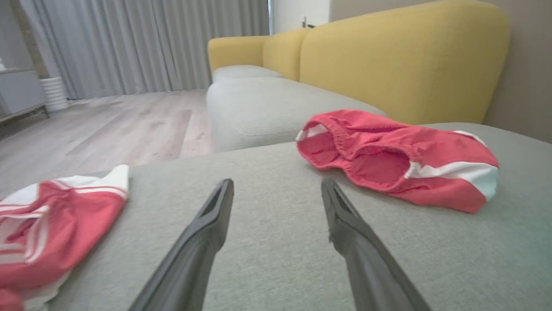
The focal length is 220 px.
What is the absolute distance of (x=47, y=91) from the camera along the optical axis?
7.562 feet

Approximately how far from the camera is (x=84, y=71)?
9.639ft

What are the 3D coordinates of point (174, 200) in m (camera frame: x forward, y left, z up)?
(0.269, 0.125, -0.055)

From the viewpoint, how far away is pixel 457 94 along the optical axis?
684 mm

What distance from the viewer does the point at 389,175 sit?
0.859 ft

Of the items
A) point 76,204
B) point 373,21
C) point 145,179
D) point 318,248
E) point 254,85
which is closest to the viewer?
point 318,248

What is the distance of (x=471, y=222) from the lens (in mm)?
219

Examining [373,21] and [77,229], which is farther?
[373,21]

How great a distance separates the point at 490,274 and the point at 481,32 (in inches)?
29.99

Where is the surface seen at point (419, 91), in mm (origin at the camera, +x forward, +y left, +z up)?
(706, -458, 204)

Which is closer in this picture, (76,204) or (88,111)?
(76,204)

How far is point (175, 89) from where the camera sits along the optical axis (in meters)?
3.352

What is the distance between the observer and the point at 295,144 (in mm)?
428

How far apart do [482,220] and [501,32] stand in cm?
76.7

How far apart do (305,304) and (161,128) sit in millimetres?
1852

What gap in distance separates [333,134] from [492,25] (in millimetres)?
747

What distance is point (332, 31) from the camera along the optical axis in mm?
1202

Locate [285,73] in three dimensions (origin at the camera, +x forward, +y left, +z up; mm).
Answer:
(1912, -79, 698)

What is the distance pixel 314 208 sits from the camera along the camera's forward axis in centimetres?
24.2

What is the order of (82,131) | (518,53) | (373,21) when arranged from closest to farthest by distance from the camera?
(518,53), (373,21), (82,131)

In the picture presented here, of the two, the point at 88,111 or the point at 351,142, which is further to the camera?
the point at 88,111

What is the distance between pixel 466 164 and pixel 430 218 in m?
0.069

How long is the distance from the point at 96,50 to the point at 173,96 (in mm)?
1197
